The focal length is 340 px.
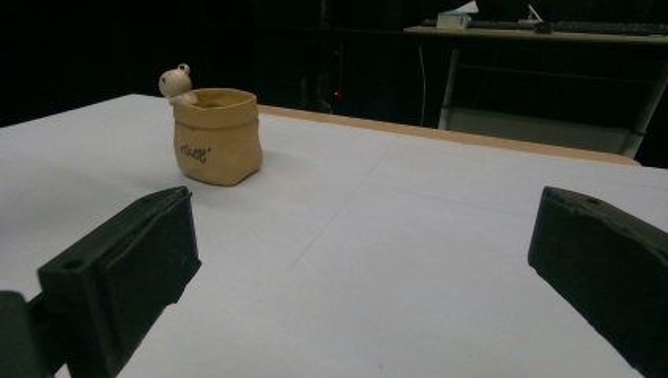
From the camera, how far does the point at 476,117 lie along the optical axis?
5.374 ft

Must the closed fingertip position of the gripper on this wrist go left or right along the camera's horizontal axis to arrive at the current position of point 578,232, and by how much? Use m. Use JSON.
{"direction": "right", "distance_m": 0.048}

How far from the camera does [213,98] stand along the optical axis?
13.73 inches

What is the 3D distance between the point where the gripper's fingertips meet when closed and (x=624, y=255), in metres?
0.067

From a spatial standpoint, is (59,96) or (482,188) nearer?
(482,188)

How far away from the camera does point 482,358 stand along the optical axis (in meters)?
0.171

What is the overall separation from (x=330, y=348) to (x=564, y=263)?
126 mm

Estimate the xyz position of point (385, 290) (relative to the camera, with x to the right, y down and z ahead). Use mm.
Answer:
(32, 63, 210)

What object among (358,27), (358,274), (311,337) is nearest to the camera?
(311,337)

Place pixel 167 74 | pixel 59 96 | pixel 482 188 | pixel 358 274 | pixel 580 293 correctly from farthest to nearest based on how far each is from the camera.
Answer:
pixel 59 96, pixel 482 188, pixel 167 74, pixel 358 274, pixel 580 293

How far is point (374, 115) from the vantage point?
1.802 meters

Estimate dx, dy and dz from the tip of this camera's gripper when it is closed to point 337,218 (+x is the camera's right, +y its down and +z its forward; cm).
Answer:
(-0.5, 1.7, 16.8)

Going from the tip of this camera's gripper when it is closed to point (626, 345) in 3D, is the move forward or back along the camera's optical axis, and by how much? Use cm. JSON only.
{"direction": "back", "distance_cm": 4.3}

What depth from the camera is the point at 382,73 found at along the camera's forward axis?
166.1cm

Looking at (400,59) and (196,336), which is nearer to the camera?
(196,336)

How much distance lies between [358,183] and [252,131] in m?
0.112

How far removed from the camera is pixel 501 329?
18.5 centimetres

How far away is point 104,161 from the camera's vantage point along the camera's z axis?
14.90 inches

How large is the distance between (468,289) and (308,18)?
183.1 cm

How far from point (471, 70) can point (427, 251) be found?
1.595 m

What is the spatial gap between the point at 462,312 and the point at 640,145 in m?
1.648

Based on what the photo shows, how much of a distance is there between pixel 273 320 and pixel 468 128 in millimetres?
1675

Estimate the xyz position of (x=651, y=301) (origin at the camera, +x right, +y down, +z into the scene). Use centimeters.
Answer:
(6.0, 2.1, 6.4)

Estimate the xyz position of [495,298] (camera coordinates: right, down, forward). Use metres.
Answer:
(0.097, 0.066, 0.205)

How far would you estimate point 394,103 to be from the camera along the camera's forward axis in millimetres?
1685

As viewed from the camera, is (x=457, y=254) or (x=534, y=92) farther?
(x=534, y=92)

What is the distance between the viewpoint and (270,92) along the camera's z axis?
5.119ft
